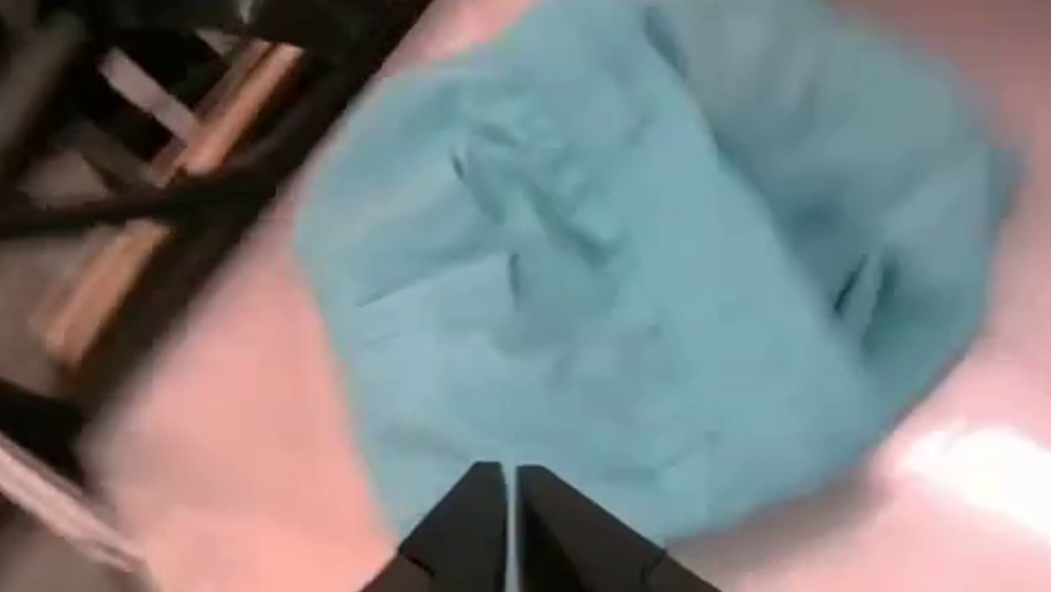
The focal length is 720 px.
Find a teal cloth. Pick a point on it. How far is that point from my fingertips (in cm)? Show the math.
Where the fingertips would meet: pixel (508, 495), depth ≈ 10.9 cm
Teal cloth: pixel (652, 213), depth ≈ 25.6 cm
Forward = object depth - fingertip depth = 25.6 - 10.9 = 14.7 cm
Right of the fingertips ≈ 6.6 cm
Down from the fingertips ≈ -7.6 cm
Distance = √(forward² + right² + down²) = √(14.7² + 6.6² + (-7.6)²) = 17.8 cm
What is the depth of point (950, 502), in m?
0.225
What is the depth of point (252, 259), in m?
0.487
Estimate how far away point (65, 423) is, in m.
0.497
